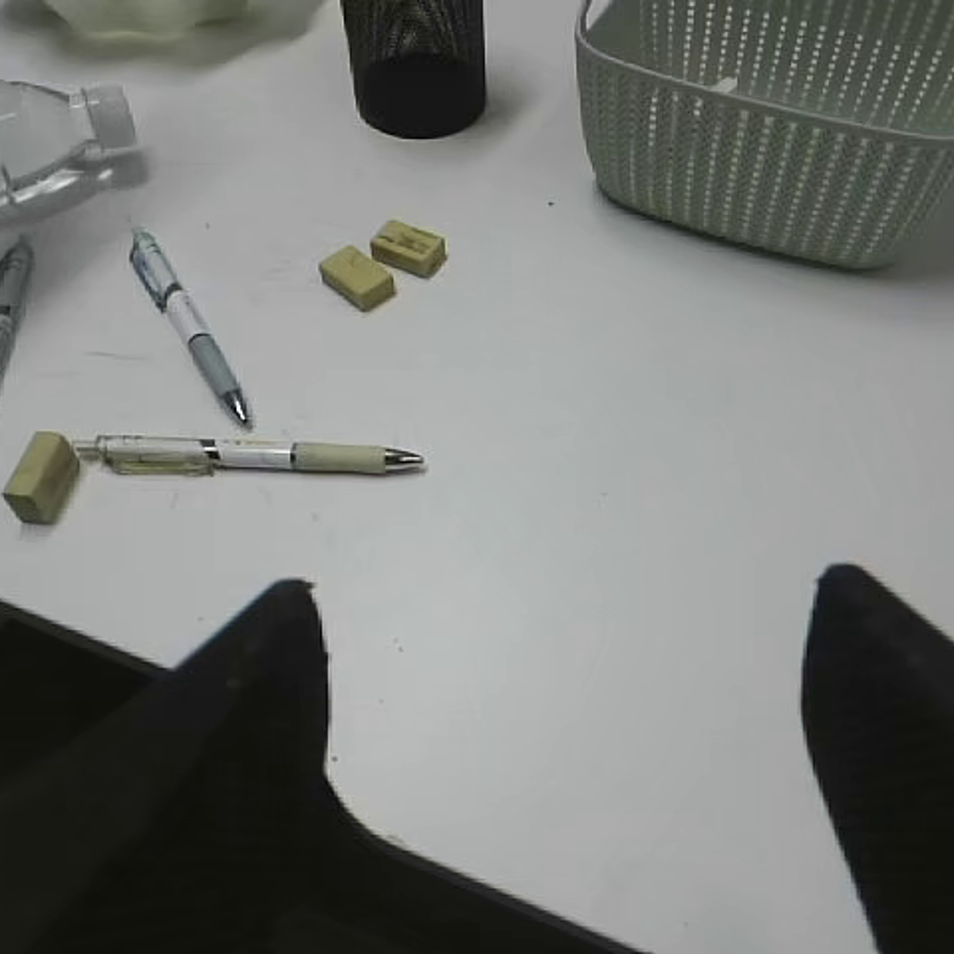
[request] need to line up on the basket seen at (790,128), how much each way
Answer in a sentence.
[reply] The sideways and vertical offset from the gripper's axis to the basket is 4.2 inches right and 0.7 inches up.
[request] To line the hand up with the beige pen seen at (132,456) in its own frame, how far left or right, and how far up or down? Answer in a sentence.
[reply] To line the gripper up with the beige pen seen at (132,456) in its own frame, it should move 7.1 inches left and 4.1 inches down.
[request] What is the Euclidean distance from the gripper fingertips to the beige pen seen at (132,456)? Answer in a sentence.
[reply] Measured at the fingertips, my distance to the beige pen is 13.6 inches.
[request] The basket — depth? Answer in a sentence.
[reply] Measured from the camera, the basket is 17.6 inches away.
